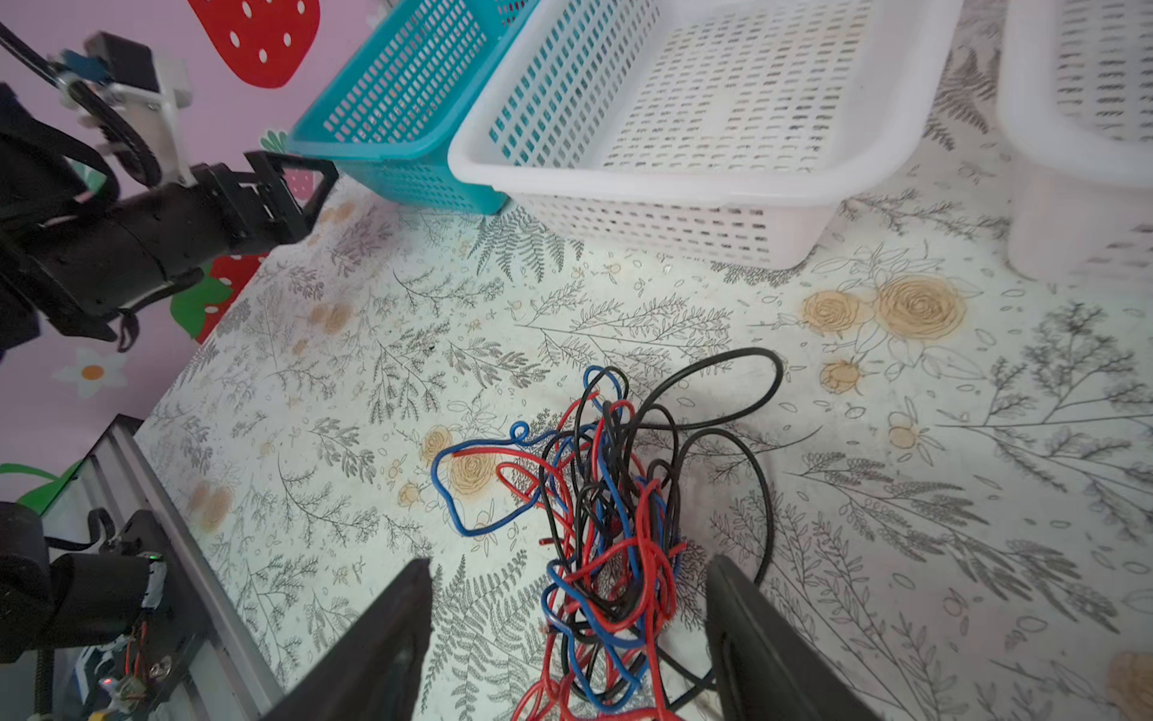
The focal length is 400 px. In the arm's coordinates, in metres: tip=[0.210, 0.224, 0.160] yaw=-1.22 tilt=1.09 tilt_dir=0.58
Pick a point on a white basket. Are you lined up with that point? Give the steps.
White basket: at (682, 126)
Spot straight below the gripper: (649, 601)
Offset right in the image ≈ 0.059 m
Offset up in the image ≈ 0.330 m
Image right, in the arm's axes = (cos(yaw), sin(yaw)) = (cos(-1.22), sin(-1.22)) = (0.344, -0.939)
Image up, in the arm's axes = (-sin(yaw), cos(yaw)) = (0.939, 0.344)
Move = offset right * image right + offset up * image up = 0.059 * (0.344, -0.939) + 0.330 * (0.939, 0.344) = (0.330, 0.058) m
New position = tip + move = (0.210, 0.224) + (0.330, 0.058) = (0.540, 0.282) m
Length of the move = sqrt(0.330^2 + 0.058^2) = 0.335 m
Lined up (within 0.02 m)? 0.335 >= 0.02, so no
